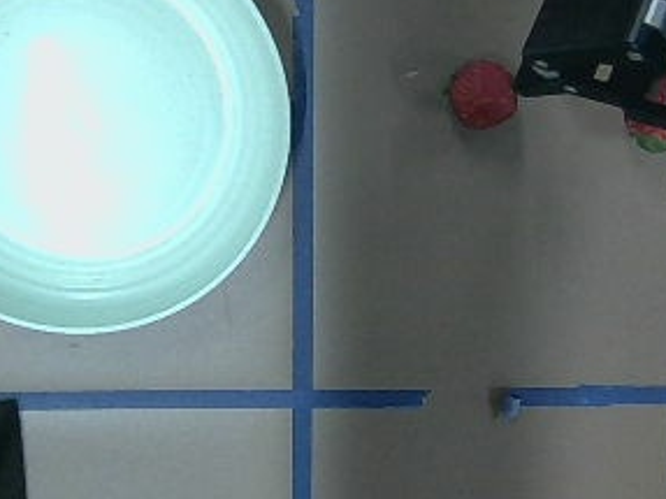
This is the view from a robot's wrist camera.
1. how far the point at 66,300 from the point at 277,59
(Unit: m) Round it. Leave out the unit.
0.15
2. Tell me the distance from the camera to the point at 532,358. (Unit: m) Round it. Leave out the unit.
0.55
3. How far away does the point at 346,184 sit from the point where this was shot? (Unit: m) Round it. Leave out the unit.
0.51
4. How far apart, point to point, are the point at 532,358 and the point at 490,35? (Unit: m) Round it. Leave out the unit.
0.16
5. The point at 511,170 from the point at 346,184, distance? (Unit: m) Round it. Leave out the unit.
0.08
